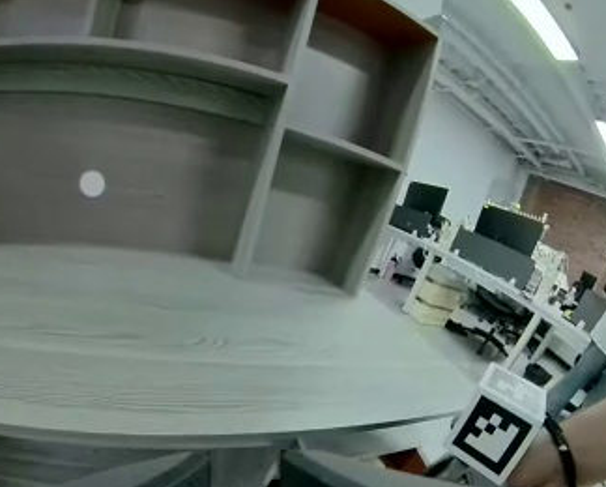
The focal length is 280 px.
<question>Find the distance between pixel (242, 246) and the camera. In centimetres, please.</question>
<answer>Roughly 50.0 centimetres from the viewpoint.</answer>
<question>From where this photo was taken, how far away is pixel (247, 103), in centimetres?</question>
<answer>Looks like 52.4 centimetres.</answer>
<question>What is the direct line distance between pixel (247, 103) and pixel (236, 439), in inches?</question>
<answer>Around 21.4 inches.</answer>
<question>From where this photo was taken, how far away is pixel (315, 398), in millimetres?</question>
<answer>257 millimetres from the camera.</answer>
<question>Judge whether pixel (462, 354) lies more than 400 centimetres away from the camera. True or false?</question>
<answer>False.</answer>
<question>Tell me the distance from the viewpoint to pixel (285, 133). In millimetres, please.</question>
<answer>That's 494 millimetres.</answer>
